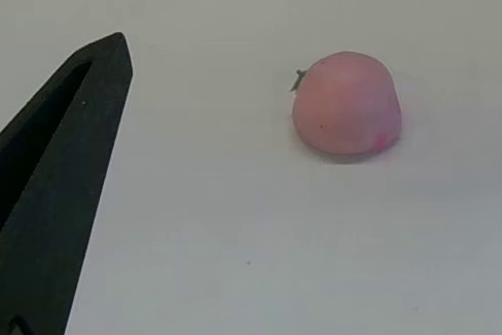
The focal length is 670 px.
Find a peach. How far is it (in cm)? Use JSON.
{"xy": [345, 102], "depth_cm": 34.5}
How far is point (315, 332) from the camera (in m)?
0.290
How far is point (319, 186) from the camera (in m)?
0.356
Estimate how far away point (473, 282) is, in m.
0.307
